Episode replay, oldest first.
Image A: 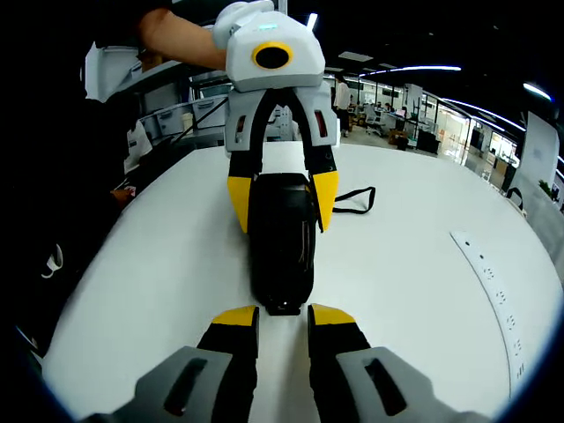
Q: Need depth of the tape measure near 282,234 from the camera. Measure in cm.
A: 11.1 centimetres
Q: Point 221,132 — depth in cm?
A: 101.7 centimetres
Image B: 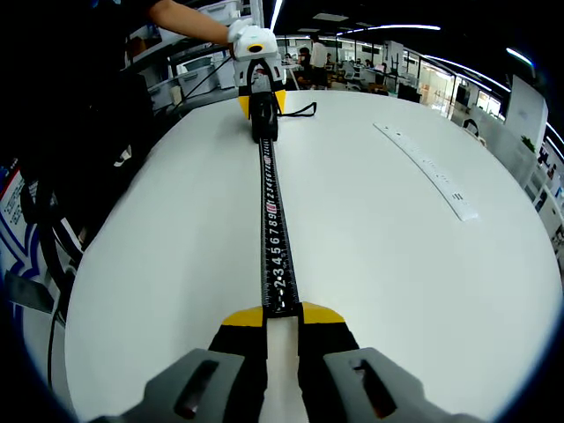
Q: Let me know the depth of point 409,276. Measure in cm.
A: 13.5 centimetres
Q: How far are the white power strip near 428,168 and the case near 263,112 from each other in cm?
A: 29.6 centimetres
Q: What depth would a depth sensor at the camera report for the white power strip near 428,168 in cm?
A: 24.1 centimetres
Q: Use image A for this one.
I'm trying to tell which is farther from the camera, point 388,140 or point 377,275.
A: Point 388,140
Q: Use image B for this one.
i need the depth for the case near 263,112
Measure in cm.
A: 27.0 centimetres
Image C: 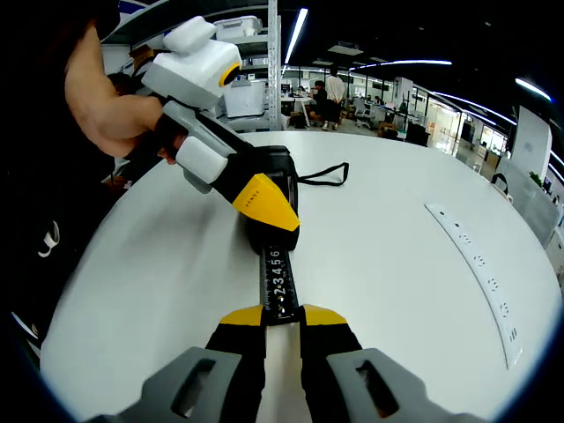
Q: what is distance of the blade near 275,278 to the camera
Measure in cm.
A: 13.4 centimetres
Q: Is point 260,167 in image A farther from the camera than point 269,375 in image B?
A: Yes
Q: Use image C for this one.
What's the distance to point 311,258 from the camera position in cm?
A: 17.1 centimetres
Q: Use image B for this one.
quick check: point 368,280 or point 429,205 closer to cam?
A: Point 368,280
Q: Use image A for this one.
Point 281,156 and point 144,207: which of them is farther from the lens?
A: Point 281,156
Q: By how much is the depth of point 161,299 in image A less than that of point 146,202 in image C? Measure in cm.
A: 11.9 centimetres
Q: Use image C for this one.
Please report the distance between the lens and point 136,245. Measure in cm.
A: 17.6 centimetres
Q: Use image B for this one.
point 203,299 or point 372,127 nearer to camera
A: Point 203,299
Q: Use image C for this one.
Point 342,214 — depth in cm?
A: 22.3 centimetres
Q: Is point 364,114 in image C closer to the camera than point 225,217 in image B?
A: No
